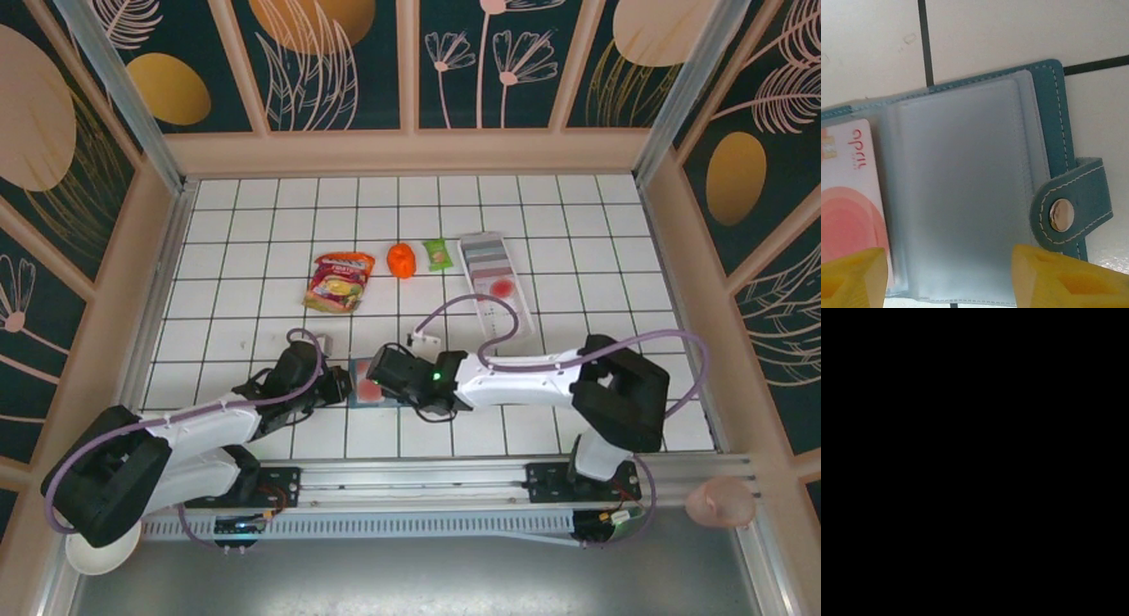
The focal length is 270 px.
Operator question: how far should I jog the arm left/right and up/down to center on the card holder at (1050,121)? (Unit: mm) Return JSON. Use signs: + is right and up.
Answer:
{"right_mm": 43, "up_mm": 39}
How far ahead along the tool axis is the card holder at (1050,121) from the TCP? (Unit: mm) Return JSON.
Answer:
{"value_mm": 40}
